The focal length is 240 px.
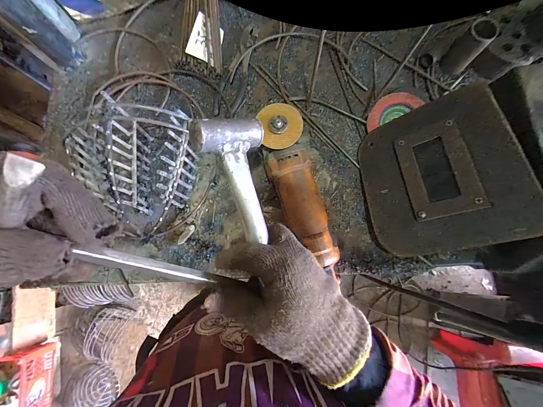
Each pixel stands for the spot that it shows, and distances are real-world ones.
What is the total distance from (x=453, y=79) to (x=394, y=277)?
1.010 meters

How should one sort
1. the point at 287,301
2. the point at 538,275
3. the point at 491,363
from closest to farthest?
the point at 287,301, the point at 538,275, the point at 491,363

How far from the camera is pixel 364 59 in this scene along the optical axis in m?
0.460

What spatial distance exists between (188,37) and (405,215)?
1.594ft

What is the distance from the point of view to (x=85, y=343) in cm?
110.4

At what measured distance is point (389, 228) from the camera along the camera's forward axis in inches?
14.29

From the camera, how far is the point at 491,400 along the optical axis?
2.984 feet

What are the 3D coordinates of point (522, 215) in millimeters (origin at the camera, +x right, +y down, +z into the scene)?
(286, 14, 273)

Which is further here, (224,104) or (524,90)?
(224,104)

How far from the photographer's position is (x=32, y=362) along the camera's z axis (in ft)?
3.253

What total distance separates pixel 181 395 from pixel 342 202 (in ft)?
1.102

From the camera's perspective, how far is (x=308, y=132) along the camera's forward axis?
1.455 feet

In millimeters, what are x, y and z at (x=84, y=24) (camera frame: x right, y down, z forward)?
(-375, -359, 480)

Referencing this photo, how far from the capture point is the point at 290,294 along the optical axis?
0.196 meters

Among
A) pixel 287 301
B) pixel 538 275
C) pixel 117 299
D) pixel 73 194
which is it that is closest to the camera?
pixel 73 194

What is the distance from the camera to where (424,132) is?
1.172 ft

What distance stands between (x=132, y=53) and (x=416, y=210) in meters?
0.591

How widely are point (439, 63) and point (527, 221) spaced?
0.332 meters

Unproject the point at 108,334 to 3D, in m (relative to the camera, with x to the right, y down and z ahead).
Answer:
(-0.763, 0.614, 1.124)

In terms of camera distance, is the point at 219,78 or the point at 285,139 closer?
the point at 285,139

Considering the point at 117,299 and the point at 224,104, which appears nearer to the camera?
the point at 224,104

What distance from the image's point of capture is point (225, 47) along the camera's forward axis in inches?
18.67

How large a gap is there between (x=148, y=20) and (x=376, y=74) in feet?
1.547
